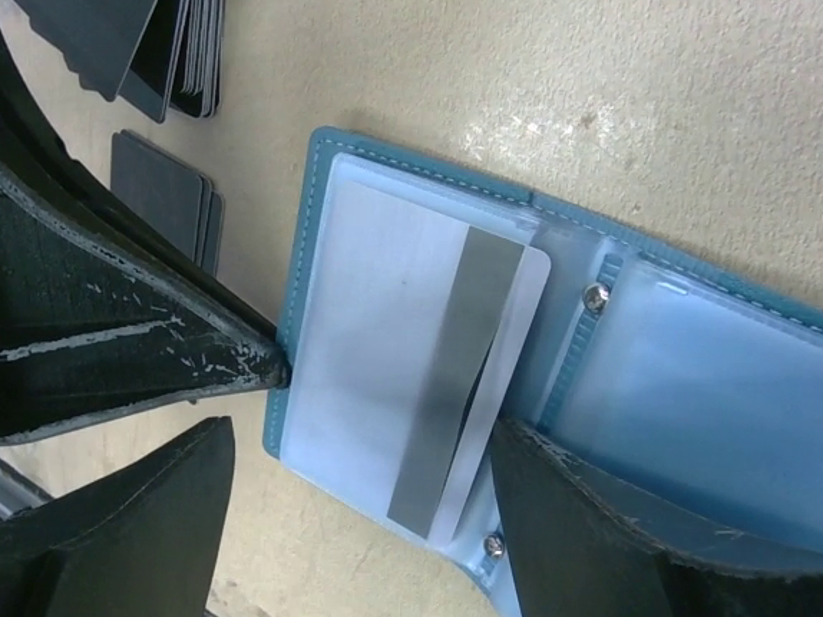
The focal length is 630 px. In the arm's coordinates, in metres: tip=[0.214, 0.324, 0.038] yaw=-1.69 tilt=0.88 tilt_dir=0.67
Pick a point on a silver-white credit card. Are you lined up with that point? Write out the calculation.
Silver-white credit card: pixel (422, 347)
Going straight down, the gripper lands at: (397, 419)
Offset right in the image ~ 0.008 m
Offset up in the image ~ 0.020 m
Image right, in the arm's axes = (cos(yaw), sin(yaw)) = (cos(-1.69), sin(-1.69)) = (-0.119, -0.993)
Image up, in the arm's axes = (-sin(yaw), cos(yaw)) = (0.993, -0.119)
Move = offset right * image right + offset up * image up = 0.008 * (-0.119, -0.993) + 0.020 * (0.993, -0.119) = (0.019, -0.010) m
Goal = tip + move = (0.214, 0.324) + (0.019, -0.010) = (0.233, 0.314) m
Length of the move = sqrt(0.019**2 + (-0.010)**2) = 0.021 m
Lined up (within 0.02 m)? 0.021 >= 0.02, so no
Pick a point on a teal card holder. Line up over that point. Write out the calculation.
Teal card holder: pixel (752, 389)
Going straight down, the gripper lands at: (397, 419)
Offset right in the image ~ 0.075 m
Offset up in the image ~ 0.022 m
Image right, in the arm's axes = (cos(yaw), sin(yaw)) = (cos(-1.69), sin(-1.69)) = (-0.119, -0.993)
Image up, in the arm's axes = (-sin(yaw), cos(yaw)) = (0.993, -0.119)
Move = offset right * image right + offset up * image up = 0.075 * (-0.119, -0.993) + 0.022 * (0.993, -0.119) = (0.013, -0.077) m
Goal = tip + move = (0.214, 0.324) + (0.013, -0.077) = (0.227, 0.247) m
Length of the move = sqrt(0.013**2 + (-0.077)**2) = 0.078 m
Lined up already (within 0.02 m)? 0.078 >= 0.02, so no
